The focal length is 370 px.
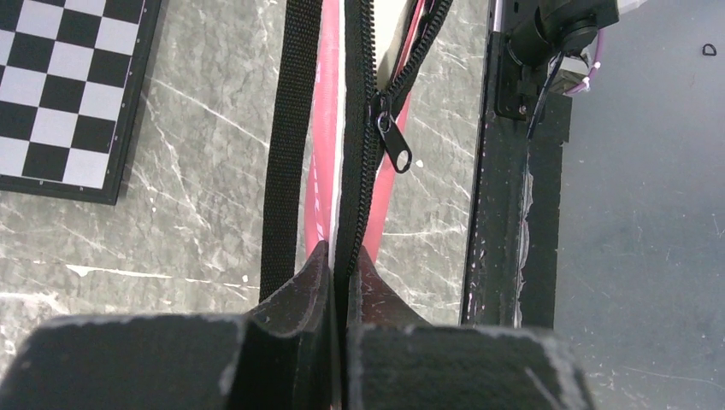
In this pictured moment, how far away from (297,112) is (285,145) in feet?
0.05

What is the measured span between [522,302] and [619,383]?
174 millimetres

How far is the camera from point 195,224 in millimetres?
399

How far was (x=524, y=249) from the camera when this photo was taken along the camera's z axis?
468mm

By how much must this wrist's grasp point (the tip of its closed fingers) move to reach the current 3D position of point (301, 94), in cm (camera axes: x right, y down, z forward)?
(-2.1, -6.8, 1.5)

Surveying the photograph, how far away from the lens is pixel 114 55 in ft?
1.25

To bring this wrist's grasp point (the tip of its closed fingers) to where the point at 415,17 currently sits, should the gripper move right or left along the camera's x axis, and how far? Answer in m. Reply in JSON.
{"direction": "right", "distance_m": 0.025}

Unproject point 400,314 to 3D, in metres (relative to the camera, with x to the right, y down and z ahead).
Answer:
(0.008, 0.023, 0.080)

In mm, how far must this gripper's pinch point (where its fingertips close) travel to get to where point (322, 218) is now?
19

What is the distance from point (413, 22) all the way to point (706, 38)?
709mm

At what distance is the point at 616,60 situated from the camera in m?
0.53

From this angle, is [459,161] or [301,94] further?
[459,161]

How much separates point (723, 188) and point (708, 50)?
0.21m

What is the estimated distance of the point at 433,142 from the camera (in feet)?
1.52

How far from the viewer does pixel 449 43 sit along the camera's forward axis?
48.4 cm

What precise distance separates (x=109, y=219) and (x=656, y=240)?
0.69 metres

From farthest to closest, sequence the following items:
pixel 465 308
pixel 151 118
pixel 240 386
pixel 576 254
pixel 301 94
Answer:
pixel 576 254 > pixel 465 308 > pixel 151 118 > pixel 301 94 > pixel 240 386

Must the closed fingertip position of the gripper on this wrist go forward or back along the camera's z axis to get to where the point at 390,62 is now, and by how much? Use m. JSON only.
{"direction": "back", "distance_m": 0.020}

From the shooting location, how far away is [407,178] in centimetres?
45.3

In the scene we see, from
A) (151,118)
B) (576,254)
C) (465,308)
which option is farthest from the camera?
(576,254)

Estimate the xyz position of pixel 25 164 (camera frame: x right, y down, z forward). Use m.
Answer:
(-0.327, -0.042, 0.355)

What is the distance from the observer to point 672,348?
497 millimetres

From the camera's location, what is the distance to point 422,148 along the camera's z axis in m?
0.46

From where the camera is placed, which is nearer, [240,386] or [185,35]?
[240,386]

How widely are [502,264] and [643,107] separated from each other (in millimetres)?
328

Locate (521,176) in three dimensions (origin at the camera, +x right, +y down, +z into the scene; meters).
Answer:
(0.208, -0.040, 0.480)
